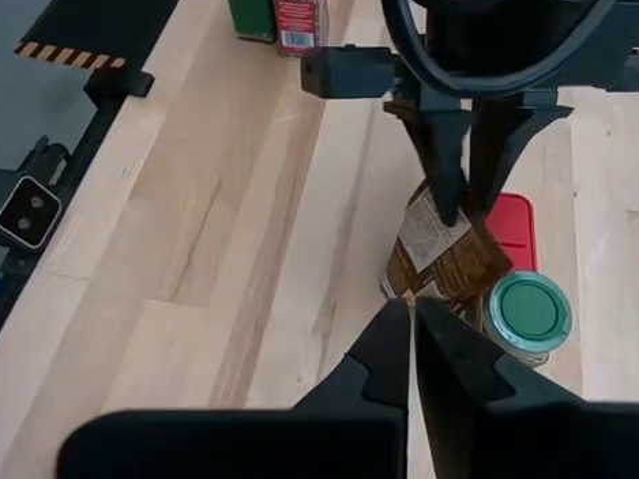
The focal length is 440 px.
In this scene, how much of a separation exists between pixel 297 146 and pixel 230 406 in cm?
22.2

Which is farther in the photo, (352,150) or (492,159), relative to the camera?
(352,150)

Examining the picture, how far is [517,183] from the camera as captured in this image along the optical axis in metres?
0.377

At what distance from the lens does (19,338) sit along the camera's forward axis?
33.4 cm

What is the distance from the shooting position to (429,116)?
0.677 ft

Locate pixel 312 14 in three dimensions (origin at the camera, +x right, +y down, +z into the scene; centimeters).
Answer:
(-0.5, -20.2, 39.5)

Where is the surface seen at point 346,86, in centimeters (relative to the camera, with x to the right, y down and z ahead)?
(1.2, -6.5, 18.7)

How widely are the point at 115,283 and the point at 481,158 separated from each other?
0.280 m

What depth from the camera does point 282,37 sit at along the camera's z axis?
42.3cm

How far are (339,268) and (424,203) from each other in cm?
9.9

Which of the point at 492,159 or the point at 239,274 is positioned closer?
the point at 492,159

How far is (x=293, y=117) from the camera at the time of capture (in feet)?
1.361

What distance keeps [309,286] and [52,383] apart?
0.615 ft

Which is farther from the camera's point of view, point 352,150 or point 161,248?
point 352,150

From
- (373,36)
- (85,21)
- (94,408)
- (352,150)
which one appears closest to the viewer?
(94,408)

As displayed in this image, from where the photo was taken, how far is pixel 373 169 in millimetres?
388

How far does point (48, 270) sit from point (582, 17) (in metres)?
0.379

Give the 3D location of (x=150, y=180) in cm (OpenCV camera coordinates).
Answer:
(-14.2, -5.0, 38.9)

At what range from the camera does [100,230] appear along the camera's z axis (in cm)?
37.0

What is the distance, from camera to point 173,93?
0.431 metres

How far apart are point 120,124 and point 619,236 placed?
1.478 feet

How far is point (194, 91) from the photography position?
1.415 ft

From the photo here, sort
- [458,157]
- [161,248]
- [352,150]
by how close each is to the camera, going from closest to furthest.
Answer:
[458,157] → [161,248] → [352,150]
